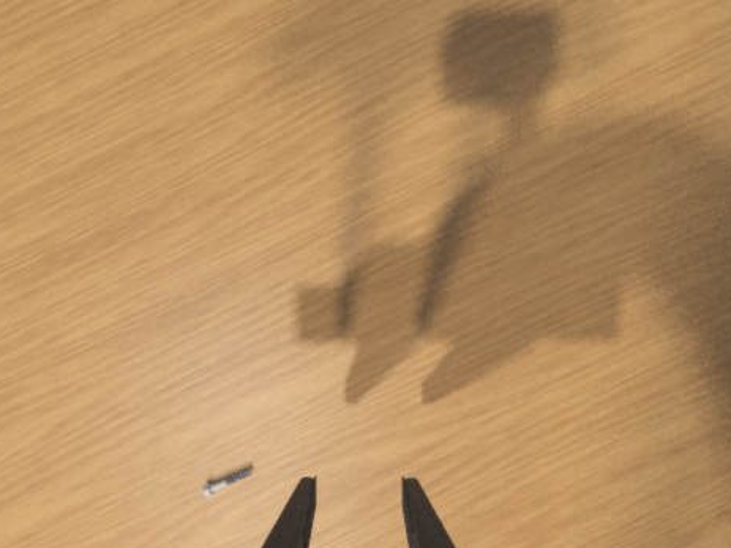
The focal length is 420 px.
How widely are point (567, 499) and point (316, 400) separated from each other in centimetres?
12.5

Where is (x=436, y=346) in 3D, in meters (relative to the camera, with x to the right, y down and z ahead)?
(0.032, 0.033, 0.183)

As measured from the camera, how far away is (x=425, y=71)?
0.581ft

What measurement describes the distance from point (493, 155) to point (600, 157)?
4.6 cm

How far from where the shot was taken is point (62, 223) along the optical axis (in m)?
0.174

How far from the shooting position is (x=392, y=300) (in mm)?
181

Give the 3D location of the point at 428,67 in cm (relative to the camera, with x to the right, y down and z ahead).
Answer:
(2.6, -8.5, 17.7)

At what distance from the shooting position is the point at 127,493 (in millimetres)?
181

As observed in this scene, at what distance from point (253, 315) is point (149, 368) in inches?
2.04

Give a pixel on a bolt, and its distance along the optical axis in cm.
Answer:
[224, 482], 17.9 cm

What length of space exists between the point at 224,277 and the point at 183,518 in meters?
0.112

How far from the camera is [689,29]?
0.180 m

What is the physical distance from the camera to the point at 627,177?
182 mm

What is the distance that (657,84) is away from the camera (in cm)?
18.1

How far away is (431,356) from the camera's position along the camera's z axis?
7.22 inches
